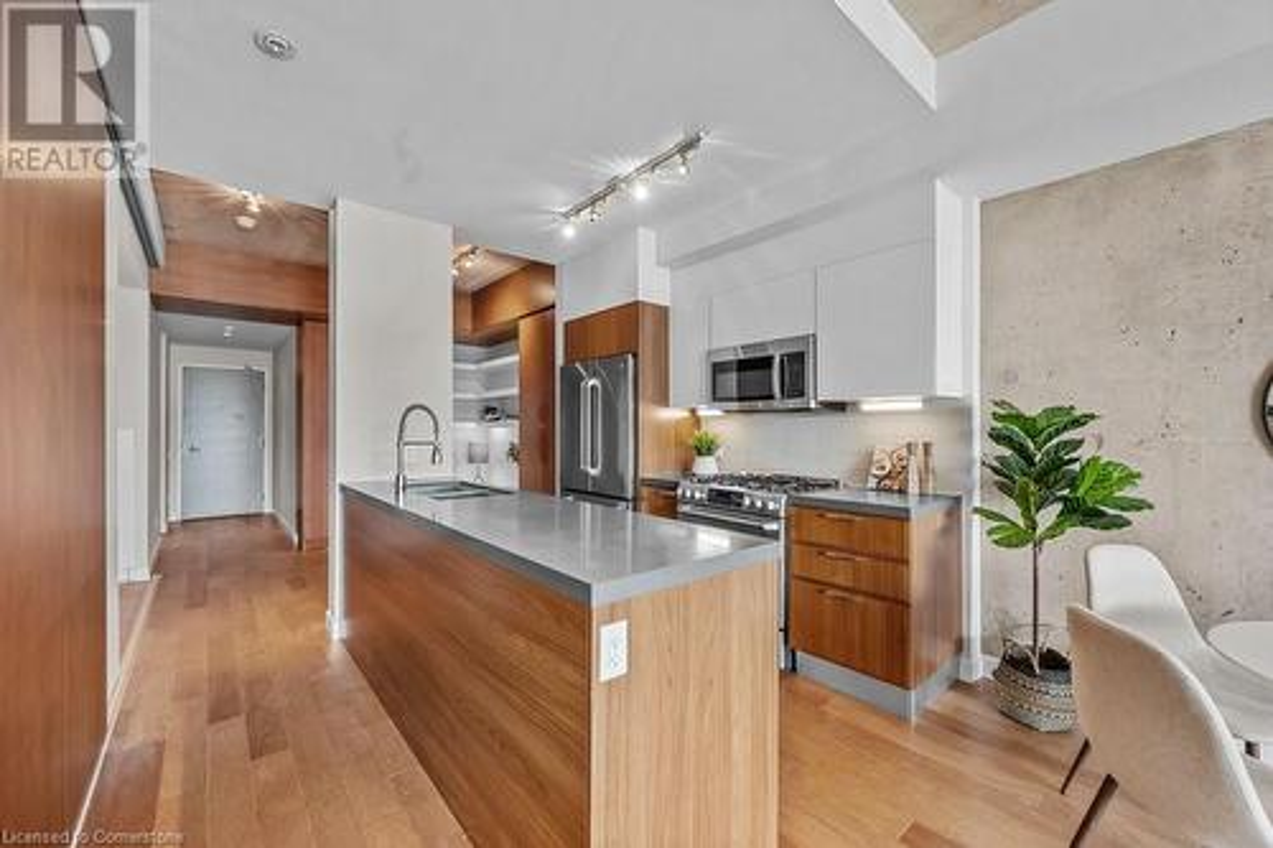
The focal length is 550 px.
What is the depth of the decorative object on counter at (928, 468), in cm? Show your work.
Edge pixels: (927, 440), (927, 495)
Physical size ≈ 29.3 cm
Size in pixels = 495 - 440 = 55 px
Depth = focal length · physical size / size in pixels = 550 · 29.3 / 55 = 293.0 cm
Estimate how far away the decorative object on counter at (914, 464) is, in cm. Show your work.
Edge pixels: (913, 441), (913, 494)
Physical size ≈ 28.1 cm
Size in pixels = 494 - 441 = 53 px
Depth = focal length · physical size / size in pixels = 550 · 28.1 / 53 = 291.6 cm
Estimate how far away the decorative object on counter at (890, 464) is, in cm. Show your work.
Edge pixels: (907, 442), (907, 492)
Physical size ≈ 28.4 cm
Size in pixels = 492 - 442 = 50 px
Depth = focal length · physical size / size in pixels = 550 · 28.4 / 50 = 312.4 cm
